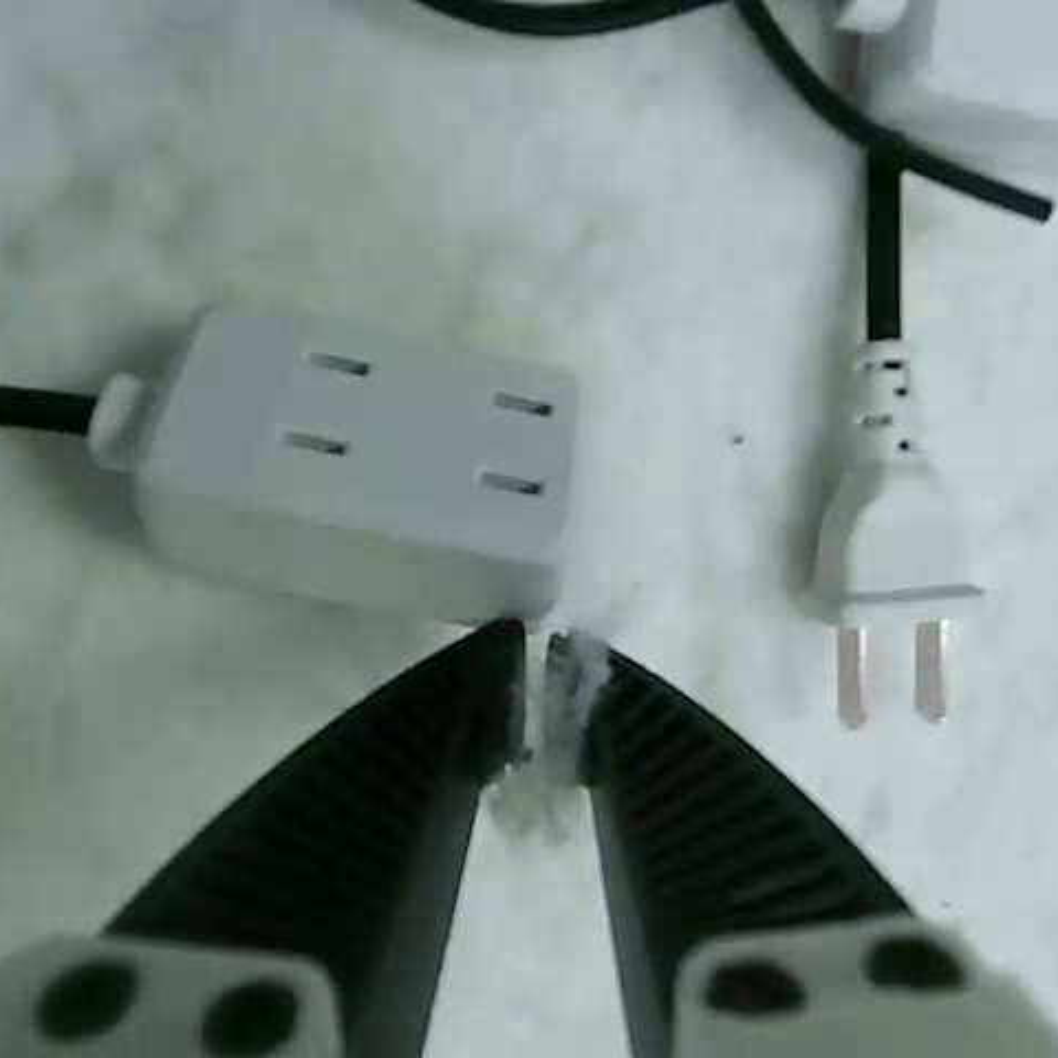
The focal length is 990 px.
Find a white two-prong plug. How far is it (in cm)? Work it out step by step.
Pixel: (891, 556)
Opposite edges: (818, 552), (958, 519)
Size in pixels = √((958 − 818)² + (552 − 519)²) = 144 px
Actual size ≈ 2.0 cm
Depth = focal length × actual size ÷ size in pixels = 990 × 2.0 ÷ 144 = 13.8 cm
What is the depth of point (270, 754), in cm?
13.5
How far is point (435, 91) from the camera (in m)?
0.133
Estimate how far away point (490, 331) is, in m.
0.136
